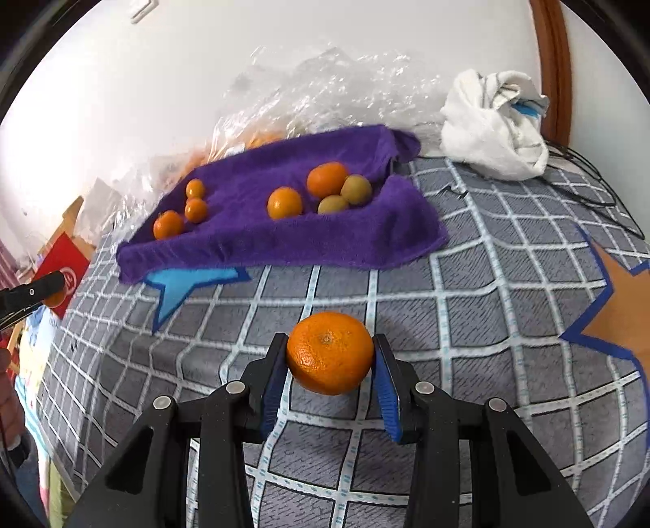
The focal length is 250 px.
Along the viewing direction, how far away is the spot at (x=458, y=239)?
Approximately 16 cm
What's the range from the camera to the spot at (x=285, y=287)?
Approximately 18 cm
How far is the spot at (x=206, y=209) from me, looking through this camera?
Approximately 28 cm
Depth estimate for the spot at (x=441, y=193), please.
Approximately 21 cm
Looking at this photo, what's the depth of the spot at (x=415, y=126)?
Approximately 32 cm
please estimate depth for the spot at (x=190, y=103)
Approximately 39 cm
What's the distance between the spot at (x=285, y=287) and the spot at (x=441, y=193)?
Approximately 16 cm
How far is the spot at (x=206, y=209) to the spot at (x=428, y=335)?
Approximately 28 cm
